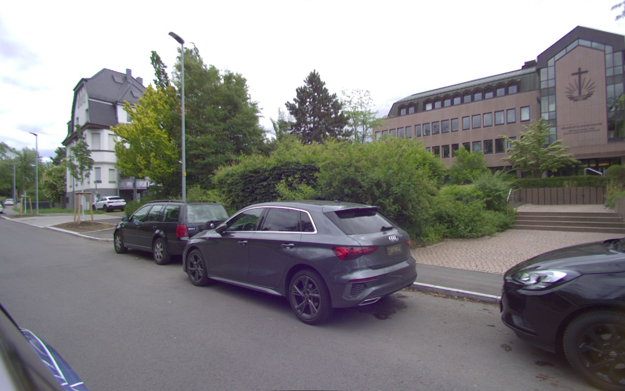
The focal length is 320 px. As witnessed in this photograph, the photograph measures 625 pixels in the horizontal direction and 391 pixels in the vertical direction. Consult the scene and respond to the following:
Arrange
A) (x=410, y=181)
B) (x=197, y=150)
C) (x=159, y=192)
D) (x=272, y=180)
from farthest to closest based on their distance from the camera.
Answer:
(x=159, y=192) → (x=197, y=150) → (x=272, y=180) → (x=410, y=181)

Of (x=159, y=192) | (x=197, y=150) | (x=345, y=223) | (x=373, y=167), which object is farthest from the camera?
(x=159, y=192)

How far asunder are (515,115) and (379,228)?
154 feet

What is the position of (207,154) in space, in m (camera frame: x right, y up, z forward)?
(-5.93, 2.32, 19.26)

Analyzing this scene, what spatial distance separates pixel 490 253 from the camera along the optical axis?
7170 mm

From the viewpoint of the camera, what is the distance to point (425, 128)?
5378cm

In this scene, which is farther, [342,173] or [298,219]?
[342,173]

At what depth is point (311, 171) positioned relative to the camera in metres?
10.6

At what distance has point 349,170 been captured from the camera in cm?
829

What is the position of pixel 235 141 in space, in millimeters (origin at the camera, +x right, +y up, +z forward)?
(-4904, 3532, 22172)

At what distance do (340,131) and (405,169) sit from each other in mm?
23488

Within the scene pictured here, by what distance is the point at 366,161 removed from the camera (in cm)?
843

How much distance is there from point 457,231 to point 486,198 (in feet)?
12.7

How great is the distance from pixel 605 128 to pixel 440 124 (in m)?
18.6

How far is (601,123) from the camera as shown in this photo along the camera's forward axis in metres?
34.2

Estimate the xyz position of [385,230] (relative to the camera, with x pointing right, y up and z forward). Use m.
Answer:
(0.94, -0.43, 3.89)

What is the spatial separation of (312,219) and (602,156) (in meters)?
45.9

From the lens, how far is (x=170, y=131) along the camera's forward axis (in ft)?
76.2

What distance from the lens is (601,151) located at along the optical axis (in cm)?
3284

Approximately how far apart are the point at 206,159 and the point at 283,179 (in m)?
9.26

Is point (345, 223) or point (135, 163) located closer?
point (345, 223)

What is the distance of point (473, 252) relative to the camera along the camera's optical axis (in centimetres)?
748

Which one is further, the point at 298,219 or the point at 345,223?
the point at 298,219
